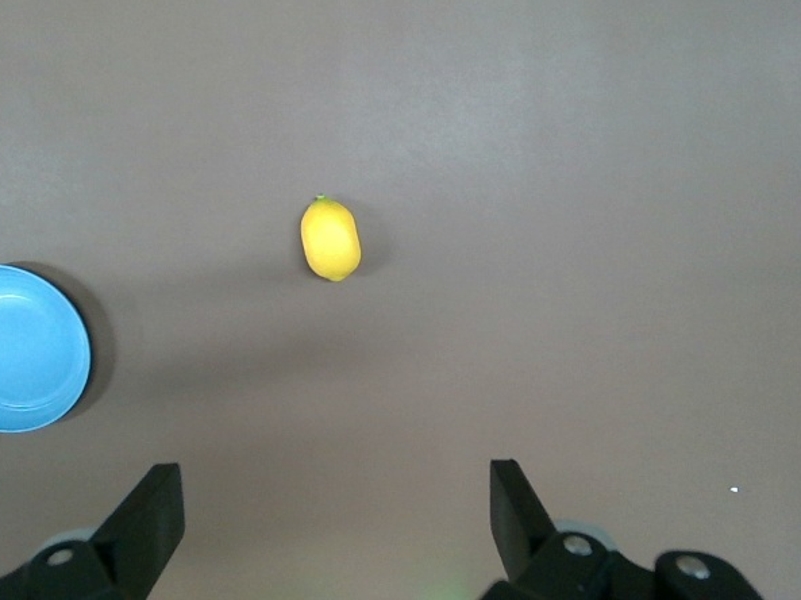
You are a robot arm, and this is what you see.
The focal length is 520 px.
**The lemon: lateral and vertical shift needed to align the TCP?
(a) 1 in to the left / 3 in down (b) 1 in to the right / 3 in down (c) 1 in to the right / 3 in up (d) 1 in to the left / 3 in up**
(d) 1 in to the left / 3 in up

**Teleop check — nudging the hand 8 in forward, would it still be short of the lemon?
(a) No (b) Yes**
(b) Yes

